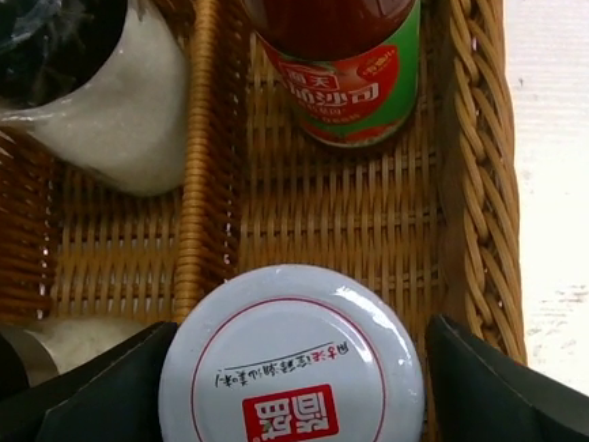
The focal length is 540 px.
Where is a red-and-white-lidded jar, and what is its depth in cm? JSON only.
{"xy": [291, 400], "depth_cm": 11.2}
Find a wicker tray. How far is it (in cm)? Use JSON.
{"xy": [482, 203], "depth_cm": 17.1}
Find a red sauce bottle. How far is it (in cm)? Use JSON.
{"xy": [339, 40], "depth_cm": 14.7}
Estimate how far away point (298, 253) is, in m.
0.23
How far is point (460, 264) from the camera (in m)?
0.18
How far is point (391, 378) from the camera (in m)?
0.11
